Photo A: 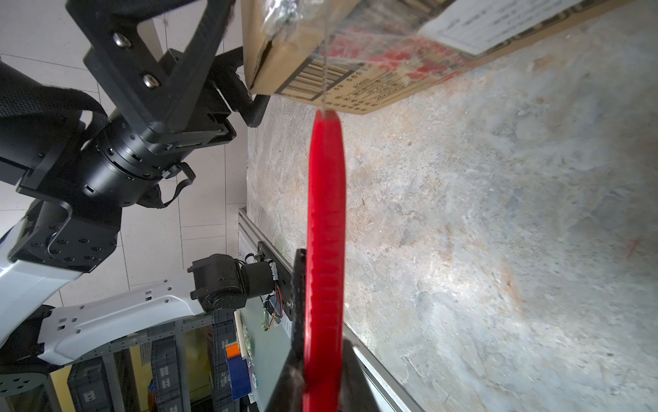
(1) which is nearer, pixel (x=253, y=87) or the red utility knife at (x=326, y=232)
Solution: the red utility knife at (x=326, y=232)
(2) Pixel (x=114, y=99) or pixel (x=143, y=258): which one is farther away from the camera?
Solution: pixel (x=143, y=258)
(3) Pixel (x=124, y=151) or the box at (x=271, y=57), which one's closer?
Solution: the box at (x=271, y=57)
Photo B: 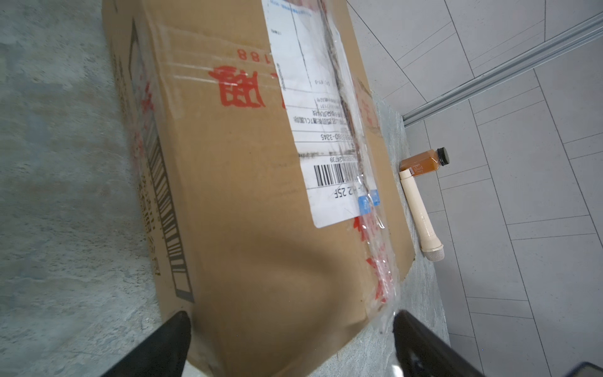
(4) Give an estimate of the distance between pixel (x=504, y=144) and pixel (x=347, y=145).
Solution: 711 millimetres
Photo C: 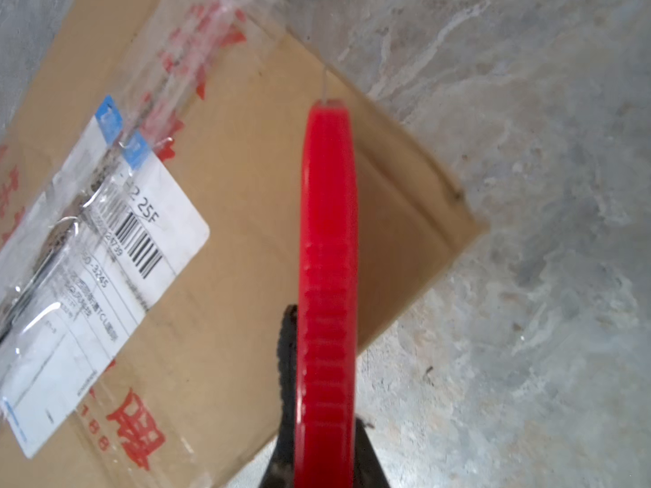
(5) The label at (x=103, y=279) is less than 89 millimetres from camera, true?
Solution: no
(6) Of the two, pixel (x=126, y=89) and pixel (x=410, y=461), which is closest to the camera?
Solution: pixel (x=126, y=89)
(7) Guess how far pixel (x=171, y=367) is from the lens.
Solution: 105 millimetres
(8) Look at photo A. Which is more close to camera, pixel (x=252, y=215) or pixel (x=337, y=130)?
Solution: pixel (x=337, y=130)
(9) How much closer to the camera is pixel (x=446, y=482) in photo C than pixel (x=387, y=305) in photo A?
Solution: 59 millimetres
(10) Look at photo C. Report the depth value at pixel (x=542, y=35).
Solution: 192 millimetres
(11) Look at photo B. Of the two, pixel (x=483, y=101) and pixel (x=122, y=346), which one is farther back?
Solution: pixel (x=483, y=101)
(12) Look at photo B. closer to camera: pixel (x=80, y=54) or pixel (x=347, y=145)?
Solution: pixel (x=347, y=145)
